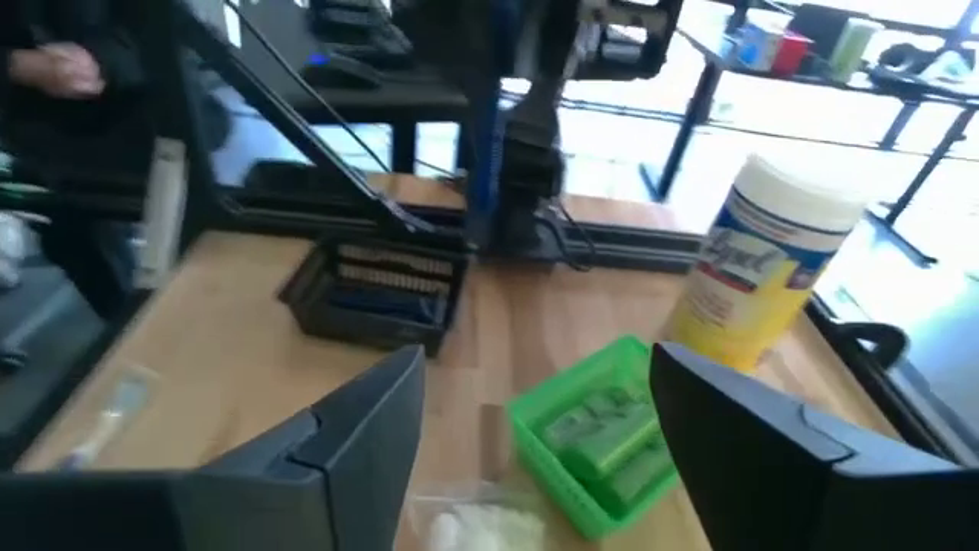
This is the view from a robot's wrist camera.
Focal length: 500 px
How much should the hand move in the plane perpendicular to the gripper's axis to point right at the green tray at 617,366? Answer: right: 8.8 centimeters, then down: 16.4 centimeters
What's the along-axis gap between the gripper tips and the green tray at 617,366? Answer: around 27.4 centimeters
